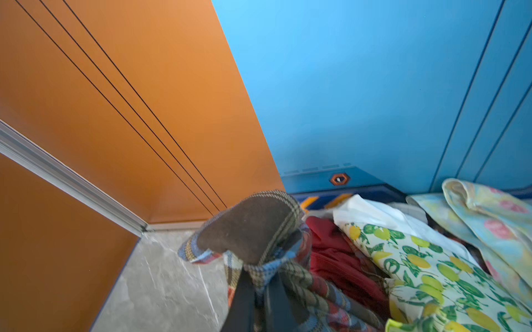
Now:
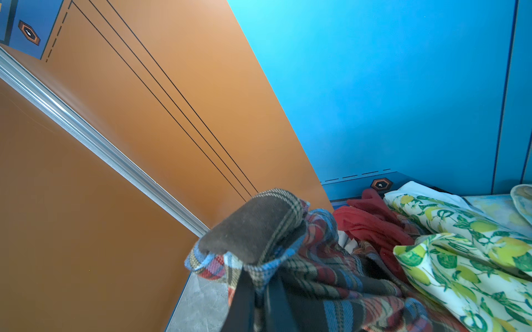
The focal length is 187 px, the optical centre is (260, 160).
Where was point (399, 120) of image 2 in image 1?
[367, 112]
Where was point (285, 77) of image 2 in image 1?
[249, 40]
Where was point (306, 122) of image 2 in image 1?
[270, 103]
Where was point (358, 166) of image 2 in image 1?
[320, 159]
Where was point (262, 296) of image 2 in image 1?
on the gripper
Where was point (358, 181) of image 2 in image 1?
[318, 175]
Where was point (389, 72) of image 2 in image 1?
[368, 54]
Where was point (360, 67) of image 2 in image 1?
[338, 43]
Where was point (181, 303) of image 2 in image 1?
[104, 317]
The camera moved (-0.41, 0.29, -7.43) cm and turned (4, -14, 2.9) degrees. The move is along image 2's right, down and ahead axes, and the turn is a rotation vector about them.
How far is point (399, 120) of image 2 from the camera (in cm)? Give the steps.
Same point in image 1: (367, 112)
Lens distortion: small
Corrected for the turn = (367, 112) rotated by (-4, 14, -2.9) degrees = (433, 110)
Shift in x = 433 − 399 = 34 px
Pixels from centre = 433 − 260 = 173 px
Depth = (focal length × move right − pixels from centre × move ahead) / shift = (187 × (-0.41) − 173 × (-7.43)) / 34 = (-76.67 − (-1285.39)) / 34 = 1208.72 / 34 = 35.6 cm
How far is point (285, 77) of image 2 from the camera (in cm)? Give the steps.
Same point in image 1: (249, 40)
Lens distortion: small, but non-square pixels can throw off triangulation
Estimated depth ≈ 35.3 cm
